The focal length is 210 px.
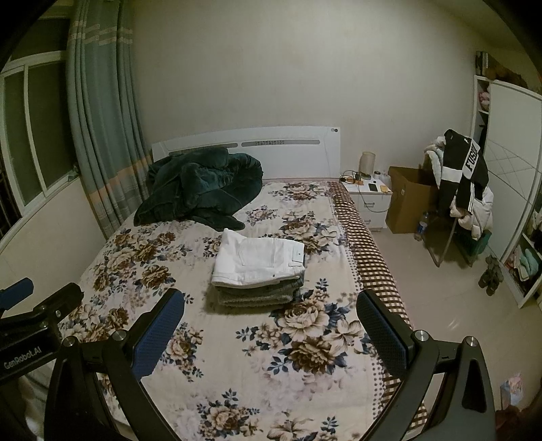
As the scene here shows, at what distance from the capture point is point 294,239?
114.3 cm

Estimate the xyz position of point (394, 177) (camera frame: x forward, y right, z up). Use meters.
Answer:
(1.796, 1.254, 0.541)

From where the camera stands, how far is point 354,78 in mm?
1400

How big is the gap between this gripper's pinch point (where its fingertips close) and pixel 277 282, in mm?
576

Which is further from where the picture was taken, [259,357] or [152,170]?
[152,170]

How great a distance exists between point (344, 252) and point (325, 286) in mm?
254

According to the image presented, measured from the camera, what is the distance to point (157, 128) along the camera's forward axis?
5.524 feet

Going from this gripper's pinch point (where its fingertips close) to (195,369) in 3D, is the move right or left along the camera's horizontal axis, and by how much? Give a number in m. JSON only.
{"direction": "left", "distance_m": 0.260}

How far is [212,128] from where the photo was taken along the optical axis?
1720mm

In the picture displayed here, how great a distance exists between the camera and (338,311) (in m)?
0.74

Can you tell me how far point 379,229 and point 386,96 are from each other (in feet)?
4.40

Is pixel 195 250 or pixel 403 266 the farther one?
pixel 403 266

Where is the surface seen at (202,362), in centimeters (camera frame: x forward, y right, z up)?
(60.1, -23.6, -46.1)

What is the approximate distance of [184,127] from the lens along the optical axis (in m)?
1.70

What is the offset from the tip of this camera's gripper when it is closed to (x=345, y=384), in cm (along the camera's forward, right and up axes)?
(37.5, 24.0, -45.4)

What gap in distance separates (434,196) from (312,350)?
184.8 cm

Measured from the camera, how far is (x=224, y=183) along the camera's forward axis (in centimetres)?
150.0

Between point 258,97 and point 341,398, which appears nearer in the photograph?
point 341,398

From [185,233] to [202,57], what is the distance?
5.131 ft

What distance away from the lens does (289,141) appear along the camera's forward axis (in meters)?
1.75

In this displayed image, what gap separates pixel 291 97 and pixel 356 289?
63.31 inches

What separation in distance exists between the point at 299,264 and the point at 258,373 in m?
0.40

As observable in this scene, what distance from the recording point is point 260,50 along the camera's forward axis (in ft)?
4.29

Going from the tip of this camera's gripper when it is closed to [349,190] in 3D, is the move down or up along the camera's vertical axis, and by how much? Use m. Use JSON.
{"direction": "up", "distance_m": 0.379}

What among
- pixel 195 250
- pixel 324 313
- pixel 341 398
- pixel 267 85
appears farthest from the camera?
pixel 267 85

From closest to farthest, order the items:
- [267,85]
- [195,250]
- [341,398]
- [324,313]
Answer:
1. [341,398]
2. [324,313]
3. [195,250]
4. [267,85]

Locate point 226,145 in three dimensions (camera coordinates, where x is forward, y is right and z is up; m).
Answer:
(1.779, -0.403, 0.783)
